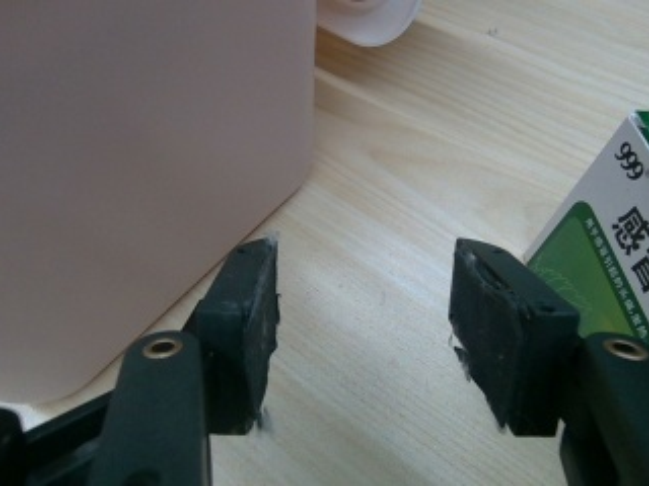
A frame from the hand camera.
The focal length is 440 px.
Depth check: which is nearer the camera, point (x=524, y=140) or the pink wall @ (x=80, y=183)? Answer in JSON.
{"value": "pink wall @ (x=80, y=183)"}
